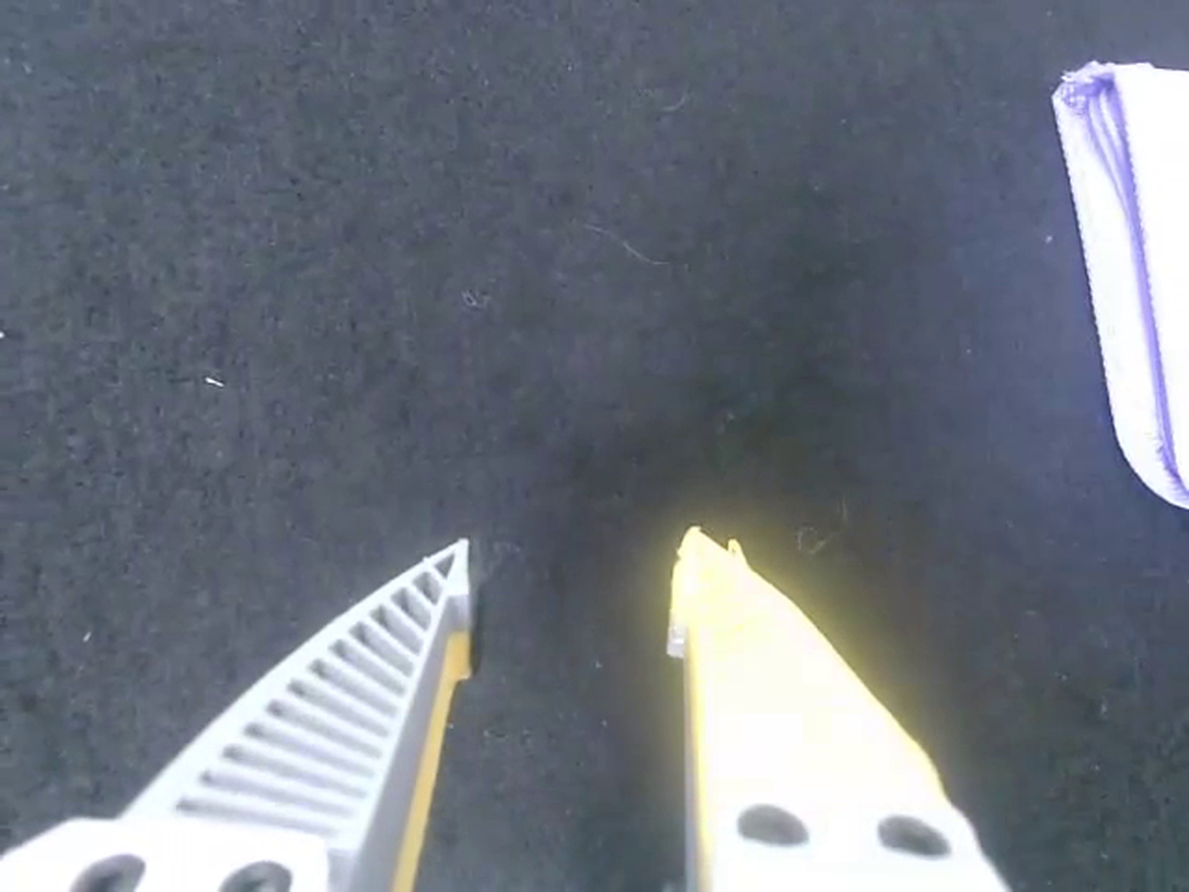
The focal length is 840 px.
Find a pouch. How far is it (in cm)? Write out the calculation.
Location: (1134, 279)
Edges: (1120, 65), (1120, 445)
Apparent size = 445 - 65 = 380 px
Physical size: about 10.2 cm
Distance = focal length * physical size / apparent size = 840 * 10.2 / 380 = 22.5 cm
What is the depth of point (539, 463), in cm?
19.9
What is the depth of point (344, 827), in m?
0.079
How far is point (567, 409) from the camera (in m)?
0.202
